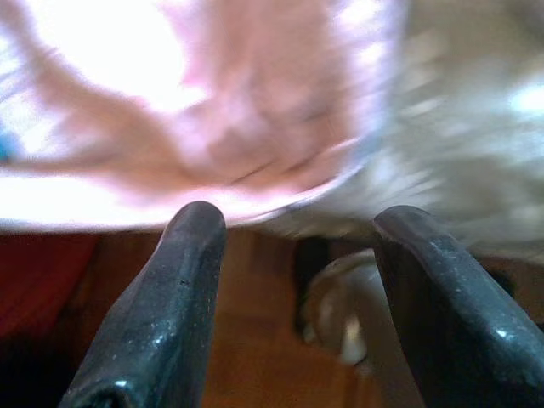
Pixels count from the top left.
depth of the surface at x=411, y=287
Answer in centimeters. Approx. 7.6 centimeters.
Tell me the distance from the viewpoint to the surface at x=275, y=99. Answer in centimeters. Approx. 18.0 centimeters.
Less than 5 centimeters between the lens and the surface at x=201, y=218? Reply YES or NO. NO.
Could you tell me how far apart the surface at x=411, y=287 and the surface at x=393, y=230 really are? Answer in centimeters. Approx. 1.7 centimeters.
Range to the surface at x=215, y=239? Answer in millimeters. Approx. 83 millimeters.
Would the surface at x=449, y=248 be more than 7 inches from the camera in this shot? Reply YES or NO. NO.
